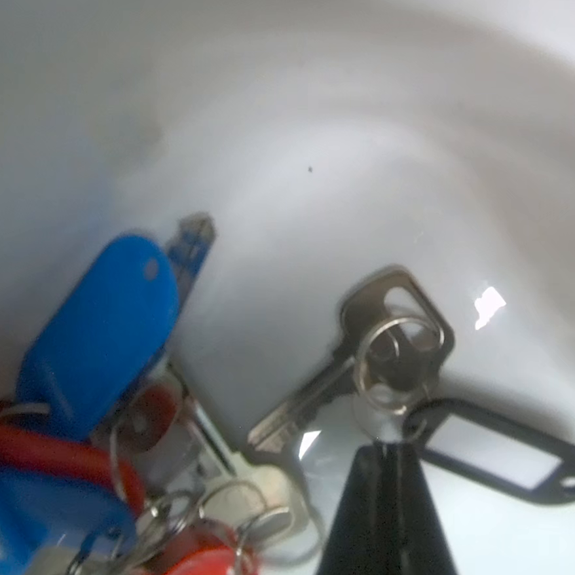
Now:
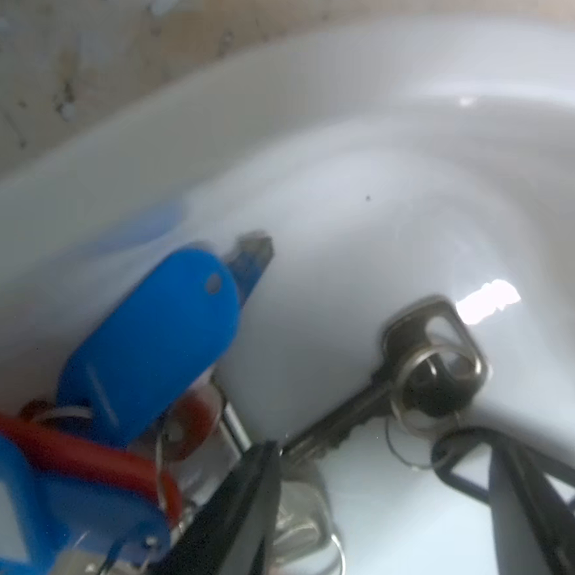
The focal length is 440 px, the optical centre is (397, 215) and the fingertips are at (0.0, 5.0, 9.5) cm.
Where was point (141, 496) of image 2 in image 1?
[104, 489]
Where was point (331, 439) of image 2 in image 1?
[296, 420]
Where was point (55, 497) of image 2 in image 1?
[19, 494]
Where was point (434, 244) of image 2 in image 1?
[389, 211]
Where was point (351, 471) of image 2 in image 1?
[323, 451]
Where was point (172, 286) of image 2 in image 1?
[113, 276]
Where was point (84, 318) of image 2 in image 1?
[37, 311]
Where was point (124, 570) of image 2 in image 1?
[95, 559]
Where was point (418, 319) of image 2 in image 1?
[376, 291]
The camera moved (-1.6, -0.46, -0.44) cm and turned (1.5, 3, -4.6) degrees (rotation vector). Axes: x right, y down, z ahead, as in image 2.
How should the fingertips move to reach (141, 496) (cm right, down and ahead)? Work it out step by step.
Match in image 1: (104, 489)
Lens distortion: small
With the camera's turn undone = (104, 489) rotated by (-1.5, -3, 4.6) degrees = (41, 490)
Disparity in x = 41 - 141 = -100 px
Pixels from centre = 41 - 397 = -356 px
Depth = (focal length × move right - pixels from centre × move ahead) / disparity = (440 × (-1.6) - (-356) × (-0.44)) / (-100) = (-704 - 156.64) / (-100) = -860.64 / (-100) = 8.6 cm
Right of the camera ≈ -5.0 cm
Down from the camera ≈ 5.2 cm
From the fingertips = (right, down, depth) - fingertips = (-5.0, 5.2, 8.6) - (0.0, 5.0, 9.5) = (-5.0, 0.2, -0.9) cm
Between the fingers? no
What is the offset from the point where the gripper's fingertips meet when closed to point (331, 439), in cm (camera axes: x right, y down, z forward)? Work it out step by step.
Match in image 1: (296, 420)
Lens distortion: small
With the camera's turn undone = (296, 420) rotated by (-1.5, -3, 4.6) degrees = (253, 427)
Disparity in x = 253 - 331 = -78 px
Pixels from centre = 253 - 397 = -144 px
Depth = (focal length × move right - pixels from centre × move ahead) / disparity = (440 × (-1.6) - (-144) × (-0.44)) / (-78) = (-704 - 63.36) / (-78) = -767.36 / (-78) = 9.8 cm
Right of the camera ≈ -1.5 cm
Down from the camera ≈ 4.7 cm
From the fingertips = (right, down, depth) - fingertips = (-1.5, 4.7, 9.8) - (0.0, 5.0, 9.5) = (-1.5, -0.3, 0.3) cm
Between the fingers? yes
